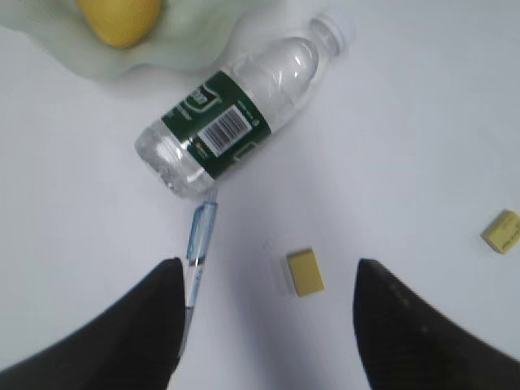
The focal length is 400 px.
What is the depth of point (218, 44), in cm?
27.2
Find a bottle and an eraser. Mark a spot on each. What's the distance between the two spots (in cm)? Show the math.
Bottle: pixel (208, 133), depth: about 25.5 cm
Eraser: pixel (304, 267), depth: about 31.5 cm
Difference across the image: about 12.0 cm
Depth difference = 31.5 - 25.5 = 6.0 cm
Total distance = sqrt(difference across the image^2 + depth difference^2) = sqrt(12.0^2 + 6.0^2) = 13.4 cm
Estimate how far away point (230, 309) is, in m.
0.322
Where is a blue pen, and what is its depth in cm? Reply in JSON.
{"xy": [205, 215], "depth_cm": 31.3}
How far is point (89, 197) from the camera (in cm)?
30.5
